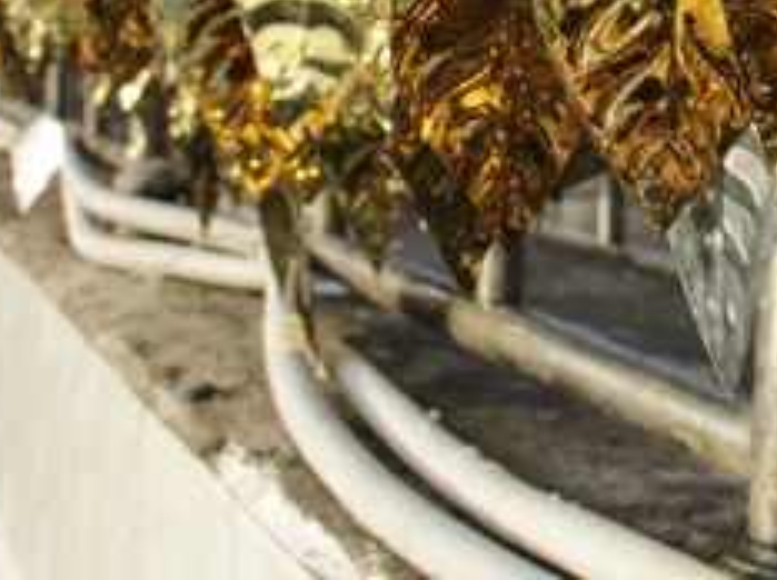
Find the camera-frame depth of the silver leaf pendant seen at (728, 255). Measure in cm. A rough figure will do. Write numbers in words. sixty centimetres
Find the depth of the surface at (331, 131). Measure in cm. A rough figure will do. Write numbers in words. eighty-nine centimetres
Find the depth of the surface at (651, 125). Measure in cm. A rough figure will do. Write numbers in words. fifty-six centimetres
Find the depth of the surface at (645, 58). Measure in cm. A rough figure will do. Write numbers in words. fifty-six centimetres
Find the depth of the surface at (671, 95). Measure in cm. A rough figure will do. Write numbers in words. fifty-six centimetres
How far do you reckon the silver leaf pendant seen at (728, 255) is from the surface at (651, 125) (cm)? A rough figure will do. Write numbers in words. five centimetres
